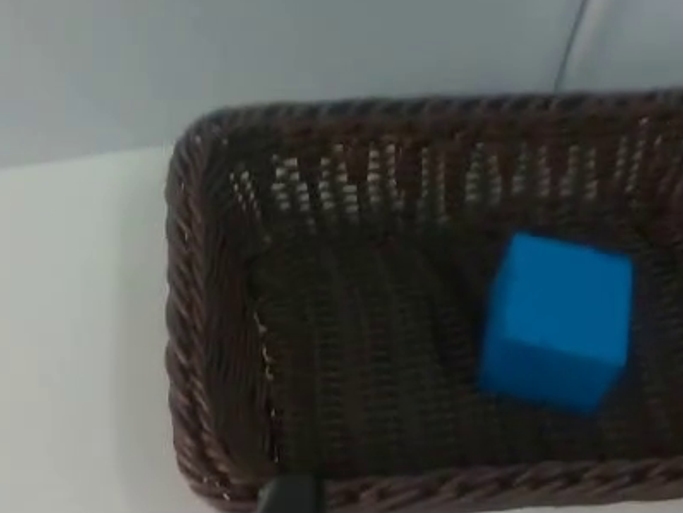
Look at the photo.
I'm curious how wide the blue cube located at 556,321 is. Answer in cm. Digits only.
=> 5.6
